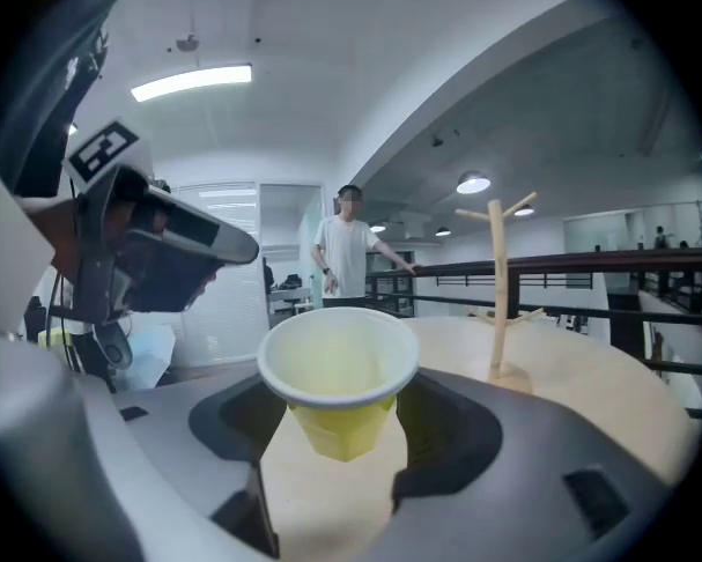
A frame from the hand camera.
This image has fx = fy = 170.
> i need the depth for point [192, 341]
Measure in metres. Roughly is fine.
~1.6 m
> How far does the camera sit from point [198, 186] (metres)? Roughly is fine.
~1.6 m
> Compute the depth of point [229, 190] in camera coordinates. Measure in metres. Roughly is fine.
~1.8 m
